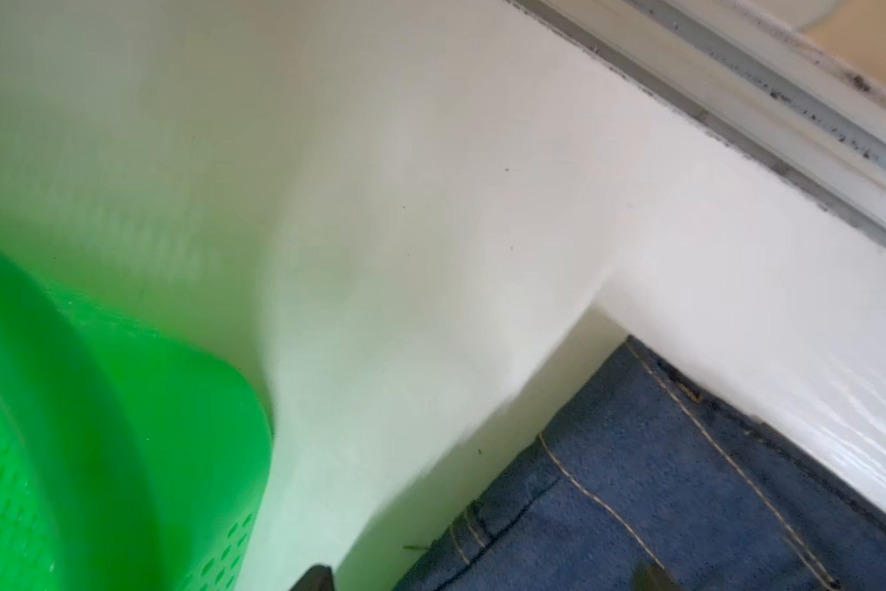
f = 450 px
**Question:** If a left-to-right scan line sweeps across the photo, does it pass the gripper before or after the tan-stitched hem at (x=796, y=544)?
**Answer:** before

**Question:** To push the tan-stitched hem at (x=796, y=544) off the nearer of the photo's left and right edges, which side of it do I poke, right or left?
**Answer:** left

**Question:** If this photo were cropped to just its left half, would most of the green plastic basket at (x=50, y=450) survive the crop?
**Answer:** yes

